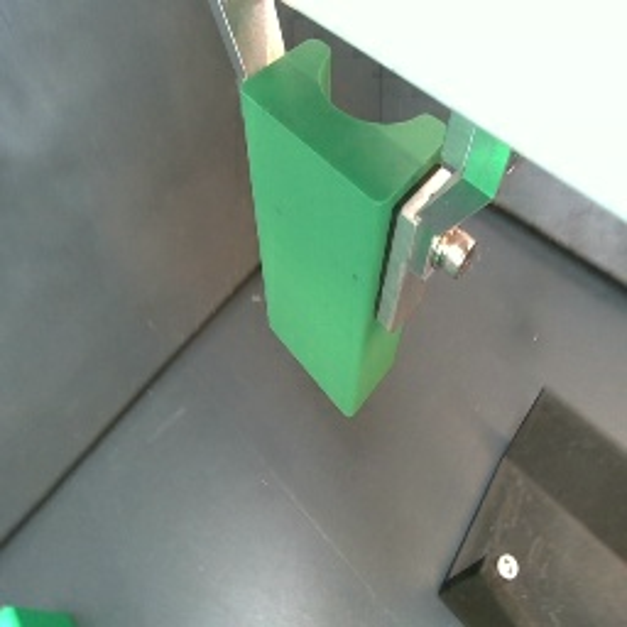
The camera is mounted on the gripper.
* **depth order the surface at <515, 598> vs the surface at <42, 378> - farther:** The surface at <42, 378>.
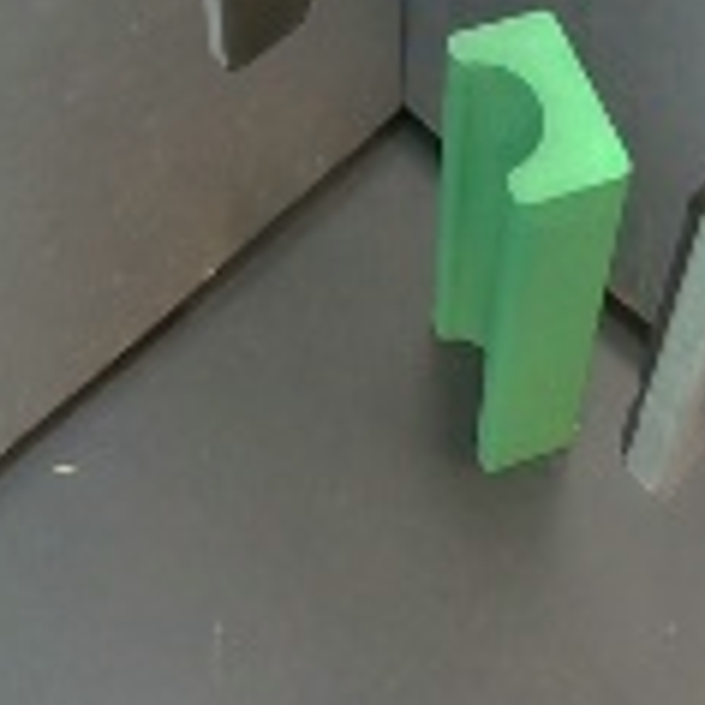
* **depth order the surface at <558, 241> vs the surface at <522, 403> - farther:** The surface at <522, 403>.
